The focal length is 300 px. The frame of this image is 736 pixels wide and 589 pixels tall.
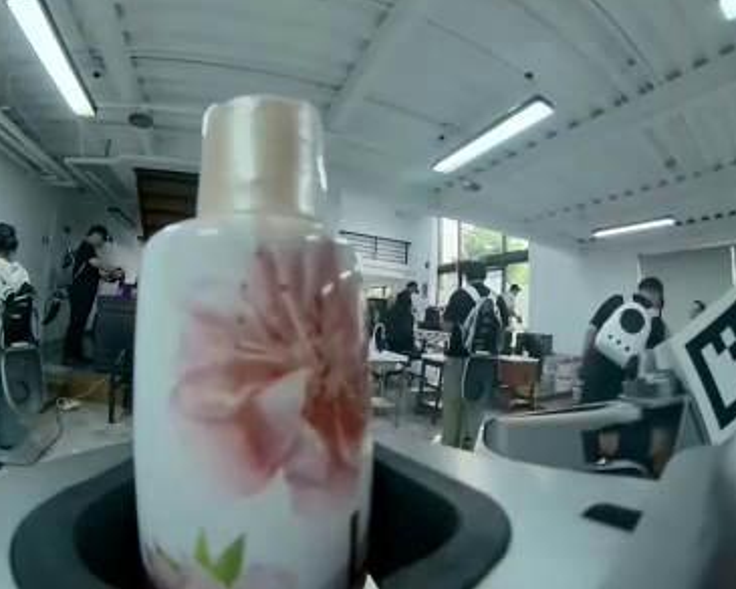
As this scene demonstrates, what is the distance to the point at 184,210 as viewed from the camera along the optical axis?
11.157ft

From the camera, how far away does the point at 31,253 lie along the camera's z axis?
2.15m

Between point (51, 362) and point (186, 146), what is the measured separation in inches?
112.97

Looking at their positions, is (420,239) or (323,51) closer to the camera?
(323,51)

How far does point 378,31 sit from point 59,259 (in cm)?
464.8

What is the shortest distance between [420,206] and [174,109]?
10.350 ft

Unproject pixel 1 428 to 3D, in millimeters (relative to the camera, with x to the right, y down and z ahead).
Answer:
(-2294, 944, 932)

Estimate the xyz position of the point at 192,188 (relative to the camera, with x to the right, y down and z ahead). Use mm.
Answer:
(-2118, -1374, 3237)

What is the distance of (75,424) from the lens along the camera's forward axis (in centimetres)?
159.9

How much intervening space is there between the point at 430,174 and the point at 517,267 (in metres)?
4.09

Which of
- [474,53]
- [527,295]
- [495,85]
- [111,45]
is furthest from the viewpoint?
[527,295]

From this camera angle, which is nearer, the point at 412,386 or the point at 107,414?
the point at 107,414

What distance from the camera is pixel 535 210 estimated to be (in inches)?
182.60

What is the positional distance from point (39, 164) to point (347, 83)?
3197mm

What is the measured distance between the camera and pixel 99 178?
8.614 feet

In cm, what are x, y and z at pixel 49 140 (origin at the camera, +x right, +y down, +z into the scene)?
(-332.3, -180.9, 189.9)

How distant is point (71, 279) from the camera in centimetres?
212.0

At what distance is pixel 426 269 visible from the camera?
5818 mm

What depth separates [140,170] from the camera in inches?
107.10

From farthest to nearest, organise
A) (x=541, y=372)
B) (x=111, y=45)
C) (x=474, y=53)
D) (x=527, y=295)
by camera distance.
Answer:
(x=527, y=295)
(x=541, y=372)
(x=474, y=53)
(x=111, y=45)

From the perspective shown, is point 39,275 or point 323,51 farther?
point 39,275

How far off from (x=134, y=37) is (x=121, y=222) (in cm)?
406.3

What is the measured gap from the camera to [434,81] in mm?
2092
